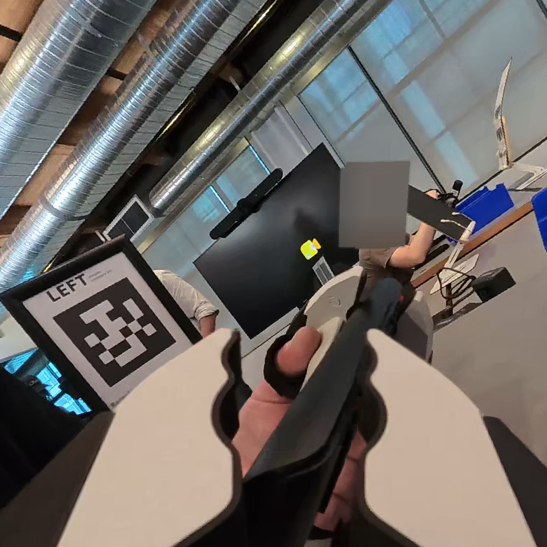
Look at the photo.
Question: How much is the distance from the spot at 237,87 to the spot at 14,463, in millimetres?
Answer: Best guess: 4928 mm.

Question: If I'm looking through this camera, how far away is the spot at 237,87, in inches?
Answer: Somewhere near 192.1 in.

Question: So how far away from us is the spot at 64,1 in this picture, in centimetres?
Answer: 274.5 cm.

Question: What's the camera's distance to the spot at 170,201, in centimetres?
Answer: That's 523.3 cm.

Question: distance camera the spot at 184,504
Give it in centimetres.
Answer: Somewhere near 6.7 cm.

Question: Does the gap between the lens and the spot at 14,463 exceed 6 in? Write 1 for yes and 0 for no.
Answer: 1

